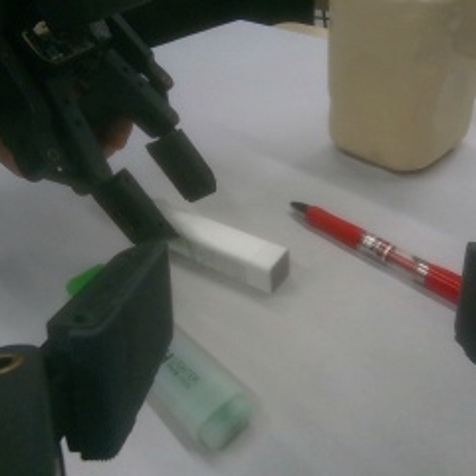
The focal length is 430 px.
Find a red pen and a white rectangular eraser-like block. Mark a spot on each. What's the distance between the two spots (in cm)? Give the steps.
Red pen: at (431, 276), depth ≈ 21.3 cm
White rectangular eraser-like block: at (244, 256), depth ≈ 21.9 cm
Gap across the image ≈ 9.3 cm
Depth gap = 21.9 − 21.3 = 0.6 cm
Total distance = √(gap across the image² + depth gap²) = √(9.3² + 0.6²) = 9.3 cm
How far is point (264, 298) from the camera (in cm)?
22.2
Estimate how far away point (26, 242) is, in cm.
27.0
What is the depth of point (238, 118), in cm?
38.7
